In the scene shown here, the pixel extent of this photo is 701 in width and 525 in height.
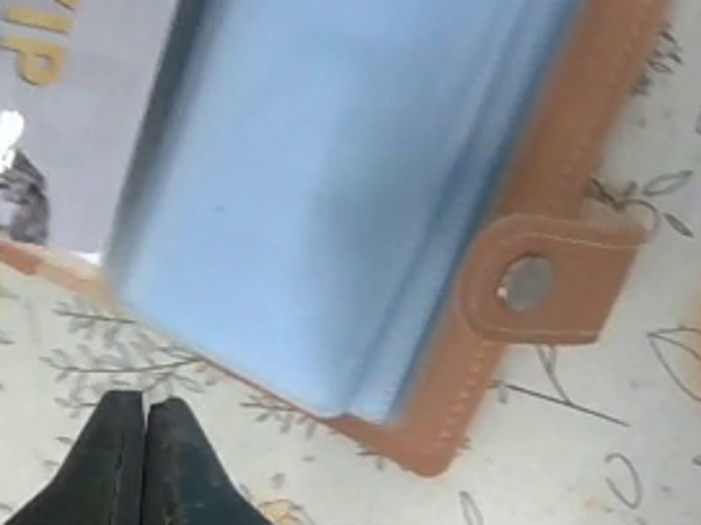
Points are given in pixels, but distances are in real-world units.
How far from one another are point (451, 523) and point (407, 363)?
38 millimetres

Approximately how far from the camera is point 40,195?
21.0 cm

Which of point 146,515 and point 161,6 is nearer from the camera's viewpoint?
point 146,515

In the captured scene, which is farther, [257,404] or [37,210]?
[257,404]

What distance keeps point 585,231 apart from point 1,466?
158mm

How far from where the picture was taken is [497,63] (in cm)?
20.7

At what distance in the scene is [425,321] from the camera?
220 millimetres

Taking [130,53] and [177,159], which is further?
[177,159]

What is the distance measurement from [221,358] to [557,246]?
0.251 feet

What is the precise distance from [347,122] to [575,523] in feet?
0.296

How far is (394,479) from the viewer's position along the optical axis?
0.239m

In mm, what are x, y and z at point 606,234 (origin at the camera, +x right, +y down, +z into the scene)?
(41, -5, 196)

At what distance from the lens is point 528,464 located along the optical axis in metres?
0.230

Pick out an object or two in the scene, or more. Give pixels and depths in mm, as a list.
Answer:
- card (42, 42): 195 mm

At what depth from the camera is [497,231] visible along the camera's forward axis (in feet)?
0.601

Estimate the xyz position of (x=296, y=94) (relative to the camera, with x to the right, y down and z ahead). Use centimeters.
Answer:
(-1.1, -3.2, 21.7)

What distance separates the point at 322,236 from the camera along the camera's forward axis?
8.68 inches

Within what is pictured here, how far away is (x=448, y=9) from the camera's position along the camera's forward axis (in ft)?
0.681
